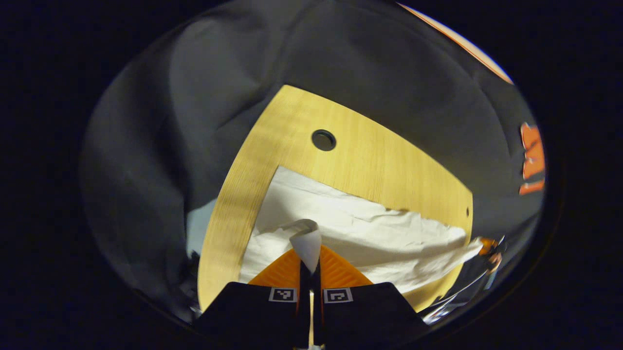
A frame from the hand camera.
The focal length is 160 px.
more distant of the white trousers seen at (350,233) / the wooden table seen at (370,166) ... wooden table
more distant of the surface at (350,192) / the surface at (256,164) ... surface at (350,192)
more distant of the surface at (434,217) / the surface at (341,154) ... surface at (434,217)
